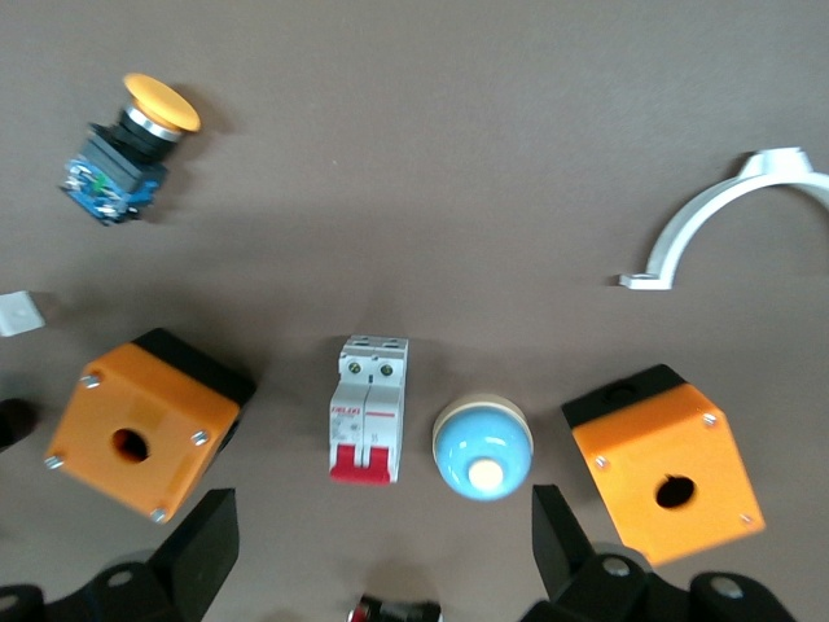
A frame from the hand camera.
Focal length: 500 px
| the circuit breaker @ (368, 410) offset from gripper (L/R) | 1.4 cm to the left |
